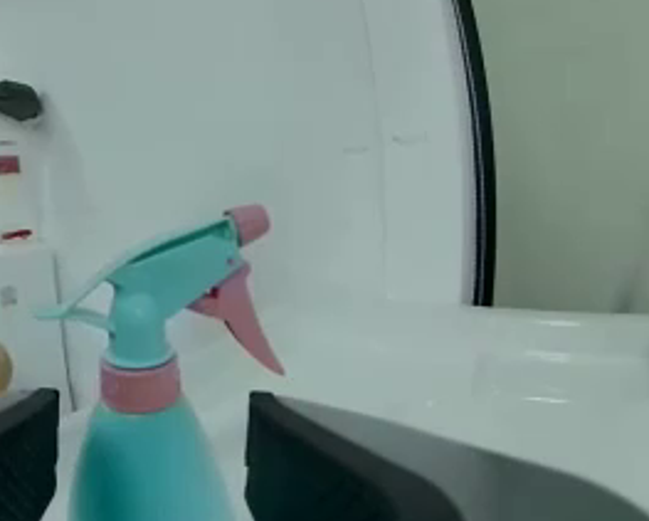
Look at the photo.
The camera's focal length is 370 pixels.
Operator: From where this photo was taken, how far away is the bottle at 159,517?
Robot: approximately 4.6 inches
Operator: I'd like to know the distance between the surface at 203,329 and the surface at 371,351.
Robot: approximately 13.3 inches
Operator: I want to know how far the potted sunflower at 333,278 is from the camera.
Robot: not found
